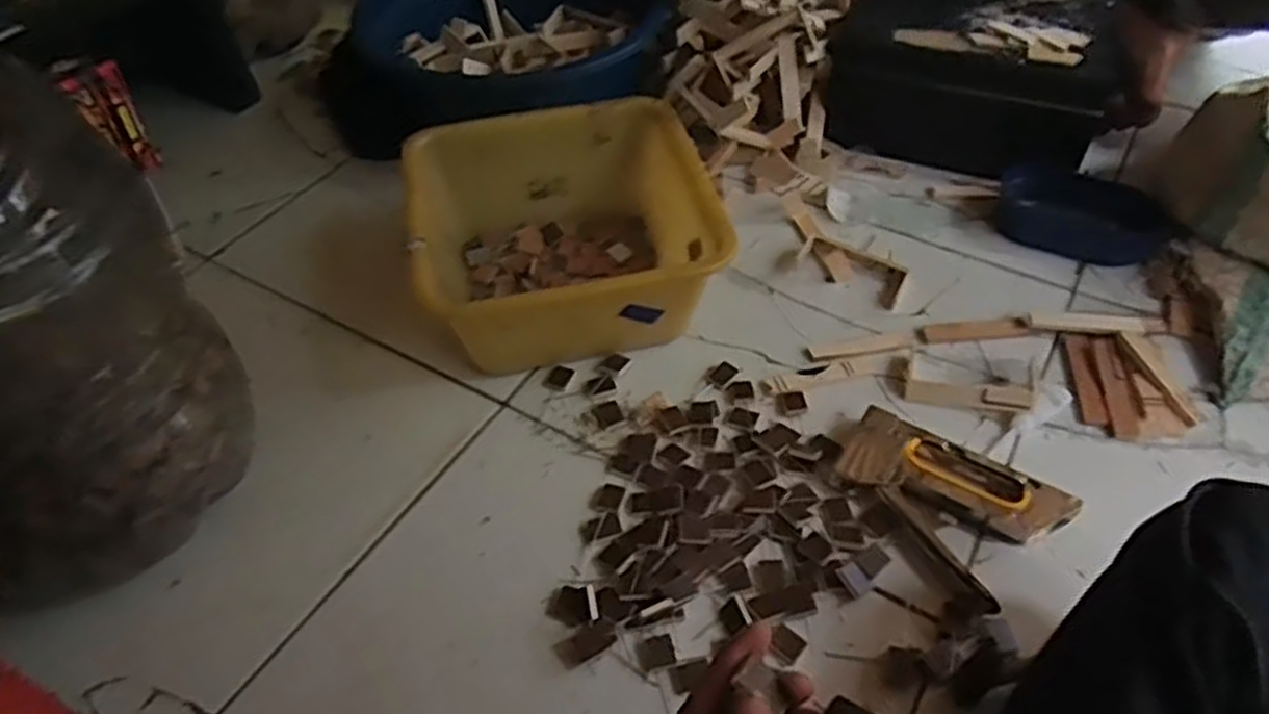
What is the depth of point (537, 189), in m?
0.73
